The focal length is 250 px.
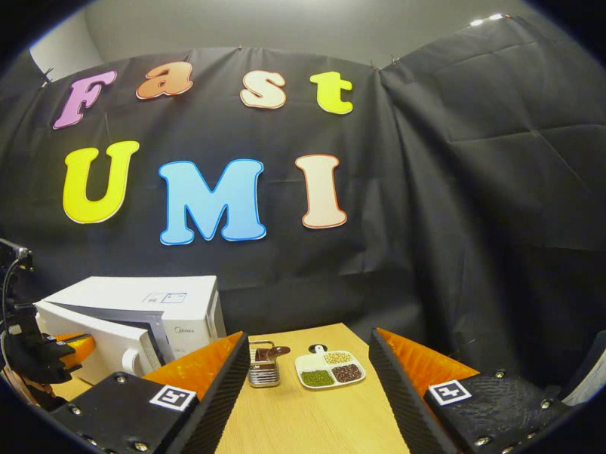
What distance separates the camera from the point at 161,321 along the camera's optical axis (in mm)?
335

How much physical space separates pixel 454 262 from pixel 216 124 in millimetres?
1000

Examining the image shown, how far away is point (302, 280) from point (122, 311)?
600mm

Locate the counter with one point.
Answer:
(305, 441)

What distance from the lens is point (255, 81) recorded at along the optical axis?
809 millimetres

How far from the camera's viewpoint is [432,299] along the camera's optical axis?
778 millimetres

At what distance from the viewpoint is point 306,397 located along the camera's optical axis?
390 mm

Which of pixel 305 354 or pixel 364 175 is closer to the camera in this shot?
pixel 305 354

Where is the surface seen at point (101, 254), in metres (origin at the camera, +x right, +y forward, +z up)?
(-0.664, 0.590, -0.096)

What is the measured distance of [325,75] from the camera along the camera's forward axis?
0.91 metres

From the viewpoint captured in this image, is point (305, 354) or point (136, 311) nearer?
point (136, 311)

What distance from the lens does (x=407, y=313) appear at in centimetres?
84.2

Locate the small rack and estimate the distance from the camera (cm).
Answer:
[264,369], 44.3 cm

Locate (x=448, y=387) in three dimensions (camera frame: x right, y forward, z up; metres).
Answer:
(0.056, 0.060, -0.069)

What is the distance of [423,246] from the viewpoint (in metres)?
0.82

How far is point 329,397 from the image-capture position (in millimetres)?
390

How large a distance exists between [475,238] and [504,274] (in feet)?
0.57

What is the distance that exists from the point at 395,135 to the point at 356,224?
484 mm

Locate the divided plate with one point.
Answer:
(330, 369)
